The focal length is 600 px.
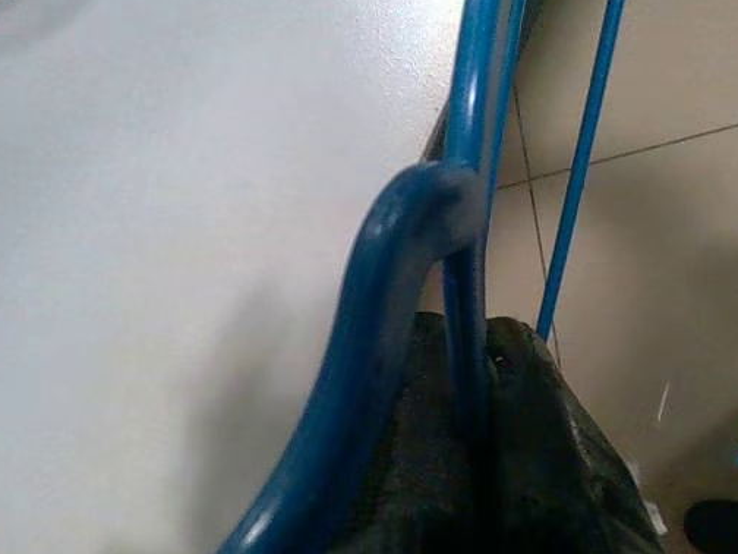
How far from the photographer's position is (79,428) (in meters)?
0.139

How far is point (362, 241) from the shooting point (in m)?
0.055

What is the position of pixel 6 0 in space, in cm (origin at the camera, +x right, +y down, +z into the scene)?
(-9.8, -7.5, 17.2)

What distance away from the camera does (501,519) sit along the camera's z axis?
0.059 metres

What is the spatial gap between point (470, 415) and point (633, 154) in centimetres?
83.6

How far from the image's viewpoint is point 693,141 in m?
0.766

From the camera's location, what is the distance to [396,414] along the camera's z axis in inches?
2.57

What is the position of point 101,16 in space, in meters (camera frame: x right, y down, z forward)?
(-0.068, -0.067, 0.160)

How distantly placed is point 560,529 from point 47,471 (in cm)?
12.7

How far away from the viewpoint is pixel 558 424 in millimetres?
64

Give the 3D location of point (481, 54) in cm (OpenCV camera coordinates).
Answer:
(1.2, -2.3, 6.2)

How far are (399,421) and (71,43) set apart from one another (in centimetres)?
14.9

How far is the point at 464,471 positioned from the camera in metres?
0.062

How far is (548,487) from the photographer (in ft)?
0.190

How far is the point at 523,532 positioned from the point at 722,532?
73.1 cm

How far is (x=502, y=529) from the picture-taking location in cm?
5.9

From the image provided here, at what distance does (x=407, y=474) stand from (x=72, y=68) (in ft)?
0.491
